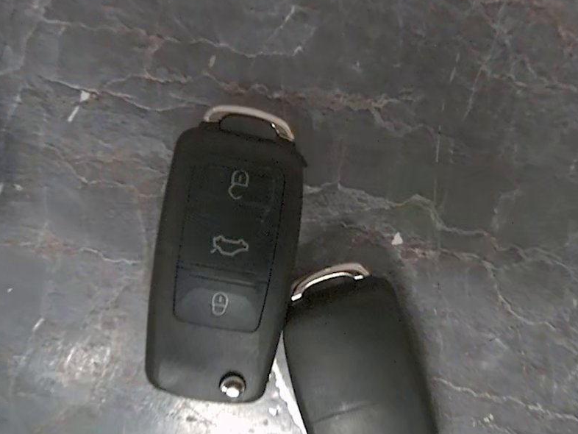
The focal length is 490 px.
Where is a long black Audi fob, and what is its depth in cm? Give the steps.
Location: (230, 217)
Endpoints: (202, 399), (247, 107)
Size in pixels = √((247 − 202)² + (399 − 107)²) = 295 px
Physical size ≈ 6.9 cm
Distance = focal length × physical size / size in pixels = 490 × 6.9 / 295 = 11.5 cm
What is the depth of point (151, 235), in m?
0.13
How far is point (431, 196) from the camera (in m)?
0.13
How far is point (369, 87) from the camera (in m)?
0.12
